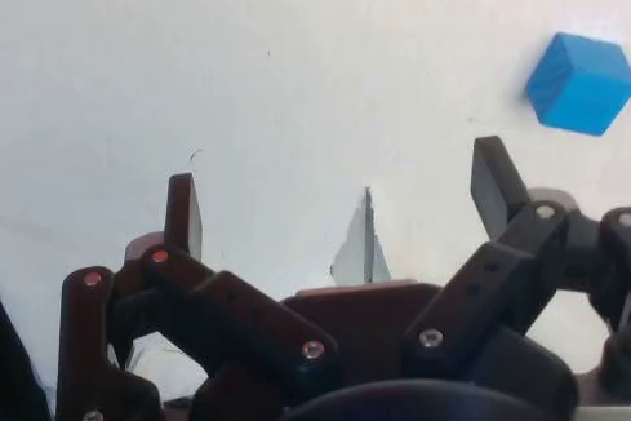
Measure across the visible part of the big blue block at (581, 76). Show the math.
True size ≈ 6.5 cm
Opposite edges: (570, 129), (589, 39)
Size in the image = sqrt((589 - 570)^2 + (129 - 39)^2) = 92 px
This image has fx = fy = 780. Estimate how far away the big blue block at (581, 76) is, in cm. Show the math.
Depth = focal length * true size / size in the image = 780 * 6.5 / 92 = 55.1 cm
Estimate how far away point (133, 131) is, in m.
0.651
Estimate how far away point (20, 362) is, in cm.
129.1
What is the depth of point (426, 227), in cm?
71.6
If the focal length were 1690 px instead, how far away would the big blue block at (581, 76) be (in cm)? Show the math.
Depth = focal length * true size / size in the image = 1690 * 6.5 / 92 = 119.4 cm
